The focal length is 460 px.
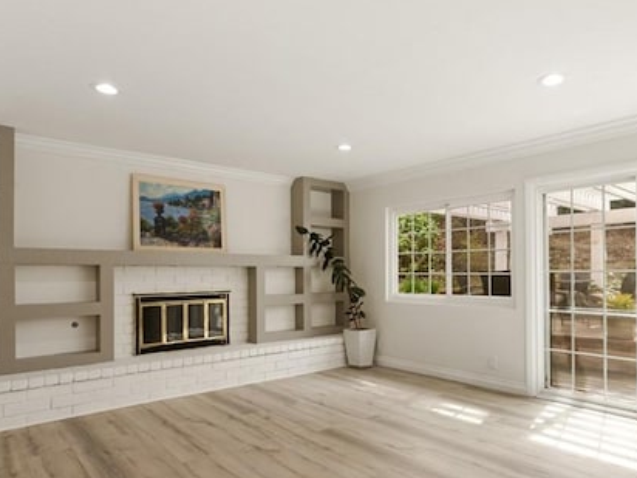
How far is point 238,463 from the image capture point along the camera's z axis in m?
2.84

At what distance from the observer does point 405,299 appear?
541 centimetres

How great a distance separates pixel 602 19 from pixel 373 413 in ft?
10.2

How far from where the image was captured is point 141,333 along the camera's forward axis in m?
4.67

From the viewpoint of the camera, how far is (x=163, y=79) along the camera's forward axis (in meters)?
3.00

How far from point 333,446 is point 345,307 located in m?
3.07

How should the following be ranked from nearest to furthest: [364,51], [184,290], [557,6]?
[557,6], [364,51], [184,290]

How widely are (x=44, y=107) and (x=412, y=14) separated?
109 inches

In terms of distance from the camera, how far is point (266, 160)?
16.4 feet

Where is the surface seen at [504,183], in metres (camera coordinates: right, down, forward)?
(1.84, -0.54, 4.37)

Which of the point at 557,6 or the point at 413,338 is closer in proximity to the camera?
the point at 557,6

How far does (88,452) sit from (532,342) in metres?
3.63

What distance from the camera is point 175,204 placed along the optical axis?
5.07m

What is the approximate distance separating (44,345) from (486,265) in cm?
423

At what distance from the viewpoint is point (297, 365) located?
5272mm

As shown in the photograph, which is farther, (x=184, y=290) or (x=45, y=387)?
(x=184, y=290)

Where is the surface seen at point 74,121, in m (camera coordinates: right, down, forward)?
(-1.88, -0.91, 3.85)

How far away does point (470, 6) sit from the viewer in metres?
2.07

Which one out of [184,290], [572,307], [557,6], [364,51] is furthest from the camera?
[184,290]

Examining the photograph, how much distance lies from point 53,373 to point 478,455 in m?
3.42

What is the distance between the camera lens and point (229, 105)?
3421 mm

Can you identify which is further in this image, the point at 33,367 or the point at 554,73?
the point at 33,367

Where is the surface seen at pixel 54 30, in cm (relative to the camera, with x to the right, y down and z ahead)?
(-127, -101, 244)
